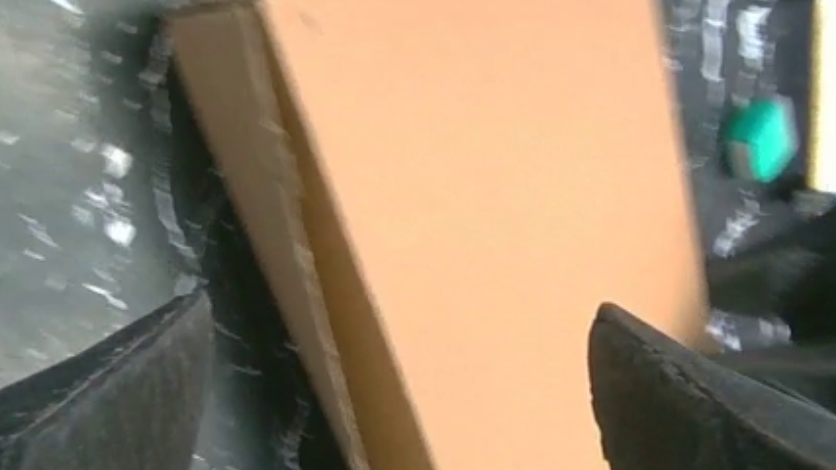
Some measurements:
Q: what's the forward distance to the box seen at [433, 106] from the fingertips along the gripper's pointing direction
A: Approximately 98 millimeters.
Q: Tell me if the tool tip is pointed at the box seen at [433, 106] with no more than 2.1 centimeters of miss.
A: No.
